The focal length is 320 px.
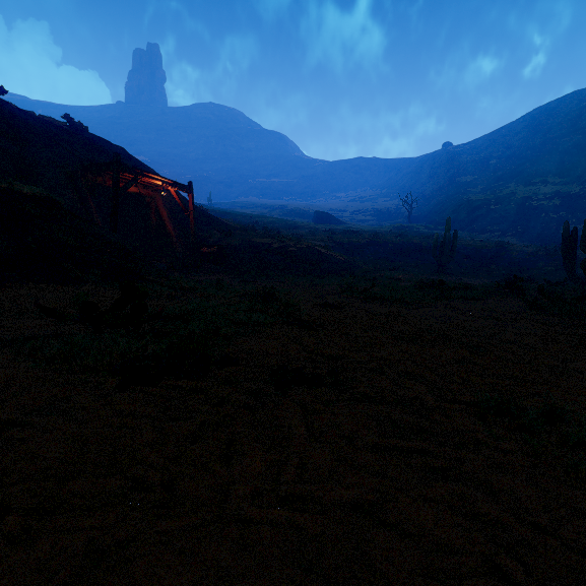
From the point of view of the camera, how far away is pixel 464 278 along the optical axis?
2026cm

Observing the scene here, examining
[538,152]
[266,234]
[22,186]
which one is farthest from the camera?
[538,152]

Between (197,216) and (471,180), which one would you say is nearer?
(197,216)

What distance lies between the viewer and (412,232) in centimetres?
5011

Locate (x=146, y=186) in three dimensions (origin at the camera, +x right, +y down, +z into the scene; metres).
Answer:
(-8.24, -6.00, 18.72)

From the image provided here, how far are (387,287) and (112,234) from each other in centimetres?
817

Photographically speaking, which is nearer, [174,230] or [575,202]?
[174,230]

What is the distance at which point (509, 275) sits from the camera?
63.5ft

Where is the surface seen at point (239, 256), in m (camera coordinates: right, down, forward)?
(-3.22, -2.19, 19.62)

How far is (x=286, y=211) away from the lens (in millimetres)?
72744

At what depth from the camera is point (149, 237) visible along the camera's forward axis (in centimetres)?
2002

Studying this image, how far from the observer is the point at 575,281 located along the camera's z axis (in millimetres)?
16215

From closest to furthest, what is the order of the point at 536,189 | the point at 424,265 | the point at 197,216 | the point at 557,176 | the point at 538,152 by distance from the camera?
the point at 197,216 < the point at 424,265 < the point at 536,189 < the point at 557,176 < the point at 538,152

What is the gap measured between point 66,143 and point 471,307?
64.7 ft

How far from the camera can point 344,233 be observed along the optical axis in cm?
3809

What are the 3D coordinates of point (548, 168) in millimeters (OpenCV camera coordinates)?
(49250, -24050, 62260)

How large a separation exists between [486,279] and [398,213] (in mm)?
56117

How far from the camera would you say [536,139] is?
71.2 m

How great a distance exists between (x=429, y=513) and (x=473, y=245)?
35.1 metres

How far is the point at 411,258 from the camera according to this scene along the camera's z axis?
3036cm

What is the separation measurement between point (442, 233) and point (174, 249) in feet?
156

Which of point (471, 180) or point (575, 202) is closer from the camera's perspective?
point (575, 202)

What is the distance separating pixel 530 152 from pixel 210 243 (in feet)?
259
